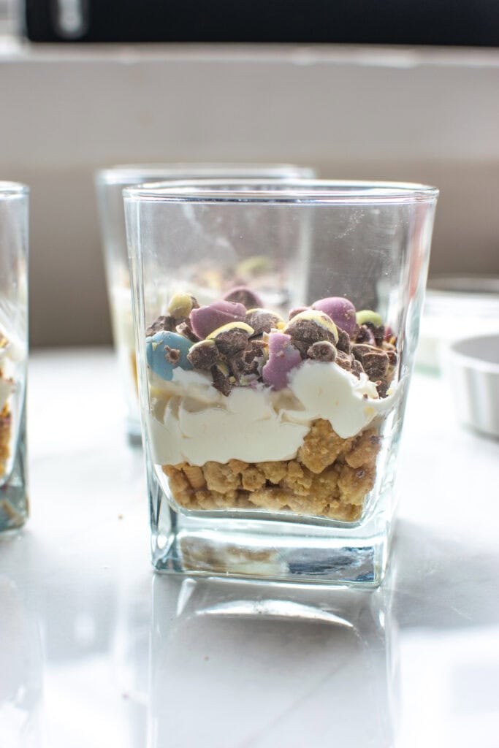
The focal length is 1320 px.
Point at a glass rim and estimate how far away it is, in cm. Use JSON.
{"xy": [282, 192], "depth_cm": 32.8}
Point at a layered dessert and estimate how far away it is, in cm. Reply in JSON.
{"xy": [269, 402], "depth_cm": 31.5}
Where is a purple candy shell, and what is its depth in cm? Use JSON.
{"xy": [280, 361], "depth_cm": 31.1}
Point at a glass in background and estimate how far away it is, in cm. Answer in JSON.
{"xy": [120, 250], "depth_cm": 44.7}
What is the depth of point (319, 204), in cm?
31.5
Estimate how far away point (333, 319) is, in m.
0.32
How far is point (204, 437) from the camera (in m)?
0.32
